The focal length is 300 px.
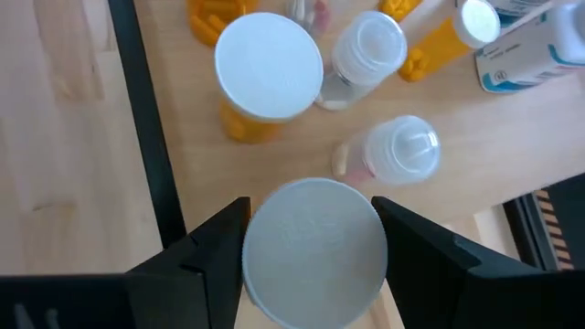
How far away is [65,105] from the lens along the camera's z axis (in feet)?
0.93

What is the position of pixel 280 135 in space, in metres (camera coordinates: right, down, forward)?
(-0.006, -0.019, 0.186)

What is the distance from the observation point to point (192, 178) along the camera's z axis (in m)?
0.17

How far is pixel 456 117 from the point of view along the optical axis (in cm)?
22.4

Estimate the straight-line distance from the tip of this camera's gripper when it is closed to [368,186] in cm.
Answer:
9.8

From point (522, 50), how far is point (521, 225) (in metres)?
0.29

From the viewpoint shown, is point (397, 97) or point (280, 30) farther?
point (397, 97)

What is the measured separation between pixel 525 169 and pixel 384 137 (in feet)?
0.58

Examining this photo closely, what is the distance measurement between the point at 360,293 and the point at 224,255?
0.04m

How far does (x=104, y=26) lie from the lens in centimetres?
30.3

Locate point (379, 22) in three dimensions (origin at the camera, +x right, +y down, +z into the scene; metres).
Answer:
(0.042, -0.068, 0.141)

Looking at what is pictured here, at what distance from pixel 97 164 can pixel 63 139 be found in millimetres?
38

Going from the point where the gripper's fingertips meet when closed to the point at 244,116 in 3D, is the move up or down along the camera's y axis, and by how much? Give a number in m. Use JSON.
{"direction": "up", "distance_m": 0.038}

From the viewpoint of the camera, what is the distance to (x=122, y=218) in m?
0.28

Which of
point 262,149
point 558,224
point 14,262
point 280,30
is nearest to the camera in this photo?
point 280,30

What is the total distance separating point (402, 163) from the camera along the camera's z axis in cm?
13.7

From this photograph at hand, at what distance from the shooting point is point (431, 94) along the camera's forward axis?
22.1 cm

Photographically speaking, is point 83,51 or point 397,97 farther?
point 83,51

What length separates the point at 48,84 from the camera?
282mm

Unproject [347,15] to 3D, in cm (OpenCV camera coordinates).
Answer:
(4.0, -10.7, 21.0)

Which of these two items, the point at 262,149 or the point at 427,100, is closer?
the point at 262,149

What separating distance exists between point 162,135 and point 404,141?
0.11 m

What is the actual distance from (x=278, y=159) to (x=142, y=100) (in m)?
0.08

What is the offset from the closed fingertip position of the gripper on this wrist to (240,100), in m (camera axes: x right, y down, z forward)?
(-0.030, -0.043, 0.005)

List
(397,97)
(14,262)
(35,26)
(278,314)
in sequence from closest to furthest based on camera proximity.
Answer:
1. (278,314)
2. (397,97)
3. (14,262)
4. (35,26)

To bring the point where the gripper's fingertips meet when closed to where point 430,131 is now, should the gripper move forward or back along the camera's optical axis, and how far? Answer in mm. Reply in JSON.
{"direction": "forward", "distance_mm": 32}

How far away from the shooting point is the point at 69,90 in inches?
11.27
